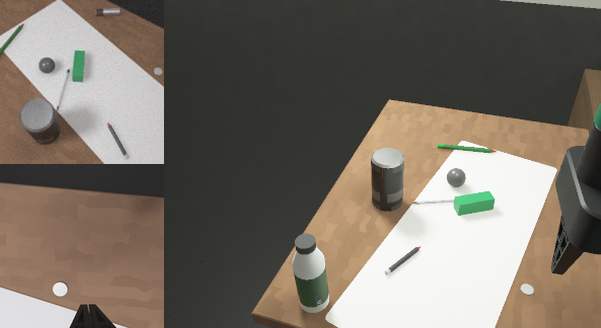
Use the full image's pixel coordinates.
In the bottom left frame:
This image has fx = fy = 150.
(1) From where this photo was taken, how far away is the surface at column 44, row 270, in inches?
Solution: 8
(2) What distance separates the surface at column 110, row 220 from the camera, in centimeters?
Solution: 21
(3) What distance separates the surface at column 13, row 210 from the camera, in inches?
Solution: 8
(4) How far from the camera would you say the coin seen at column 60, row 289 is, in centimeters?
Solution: 22
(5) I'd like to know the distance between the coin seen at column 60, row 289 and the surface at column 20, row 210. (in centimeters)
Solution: 12
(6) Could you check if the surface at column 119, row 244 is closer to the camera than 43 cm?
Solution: yes
